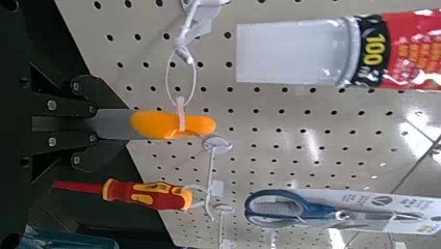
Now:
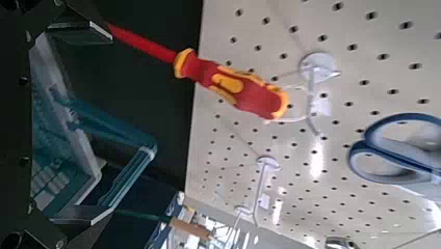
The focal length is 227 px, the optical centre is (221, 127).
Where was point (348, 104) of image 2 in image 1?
[253, 159]
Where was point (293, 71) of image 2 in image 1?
[202, 150]
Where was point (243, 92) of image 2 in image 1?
[155, 203]
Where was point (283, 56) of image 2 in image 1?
[189, 143]
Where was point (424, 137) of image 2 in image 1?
[283, 197]
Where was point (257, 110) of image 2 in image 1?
[171, 209]
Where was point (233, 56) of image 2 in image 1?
[155, 151]
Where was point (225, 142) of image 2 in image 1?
hidden
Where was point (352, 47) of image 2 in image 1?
[231, 129]
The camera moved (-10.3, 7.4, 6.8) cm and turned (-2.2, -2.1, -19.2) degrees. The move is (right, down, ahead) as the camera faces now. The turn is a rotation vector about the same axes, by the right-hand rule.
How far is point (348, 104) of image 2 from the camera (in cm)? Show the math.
In image 1: (253, 159)
Lens distortion: small
Without the rotation = (253, 159) rotated by (2.2, 2.1, 19.2) degrees = (250, 161)
Disparity in x = 250 - 348 = -98 px
Pixels from centre = 250 - 221 = 29 px
Depth = (focal length · move right - pixels from centre · move ahead) / disparity = (227 · (-10.3) - 29 · 6.8) / (-98) = (-2338.1 - 197.2) / (-98) = -2535.3 / (-98) = 25.9 cm
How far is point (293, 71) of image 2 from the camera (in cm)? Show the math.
In image 1: (202, 150)
Lens distortion: small
Without the rotation = (202, 150) rotated by (2.2, 2.1, 19.2) degrees = (205, 135)
Disparity in x = 205 - 293 = -88 px
Pixels from centre = 205 - 221 = -16 px
Depth = (focal length · move right - pixels from centre · move ahead) / disparity = (227 · (-10.3) - (-16) · 6.8) / (-88) = (-2338.1 - (-108.8)) / (-88) = -2229.3 / (-88) = 25.3 cm
